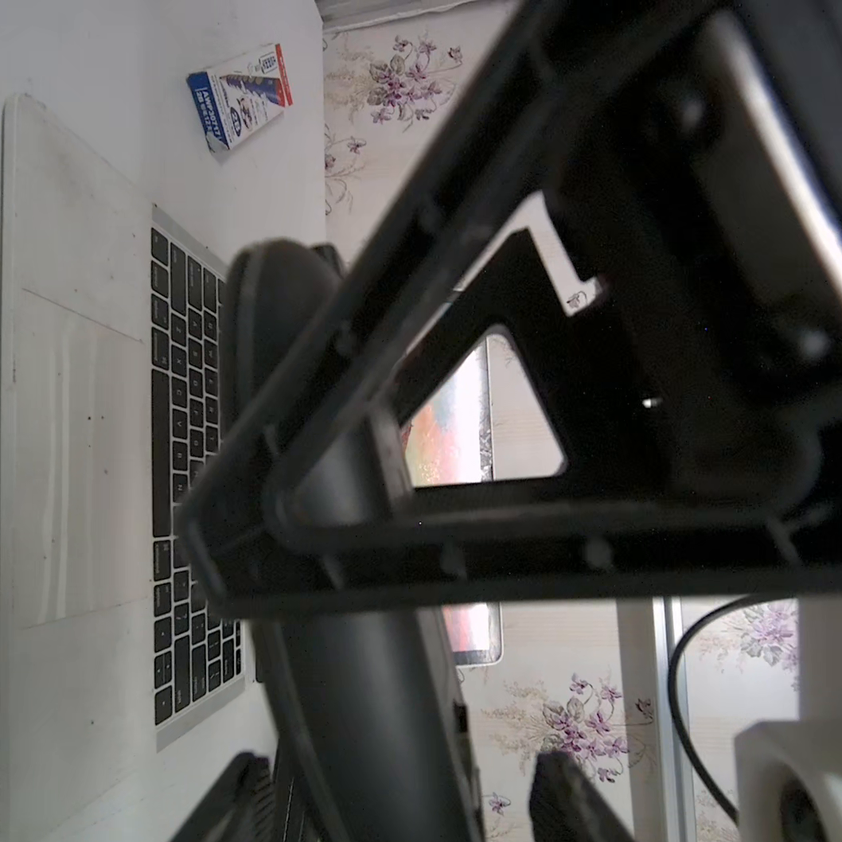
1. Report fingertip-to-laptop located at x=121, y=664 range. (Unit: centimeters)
24.5
